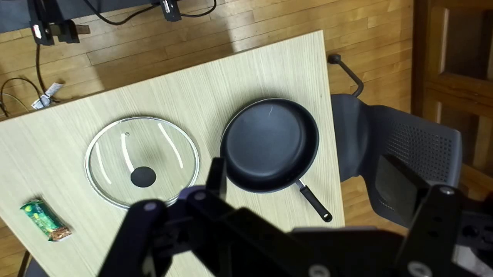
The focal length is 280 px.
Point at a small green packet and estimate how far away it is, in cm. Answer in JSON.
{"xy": [46, 220], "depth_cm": 70.8}
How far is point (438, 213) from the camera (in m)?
0.098
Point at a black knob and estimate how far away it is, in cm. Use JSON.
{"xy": [143, 177], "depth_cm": 67.5}
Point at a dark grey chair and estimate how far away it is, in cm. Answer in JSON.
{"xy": [389, 130], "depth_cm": 103.6}
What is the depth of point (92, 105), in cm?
65.2
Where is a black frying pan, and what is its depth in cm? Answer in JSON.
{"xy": [265, 140], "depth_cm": 80.6}
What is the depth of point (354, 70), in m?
1.680
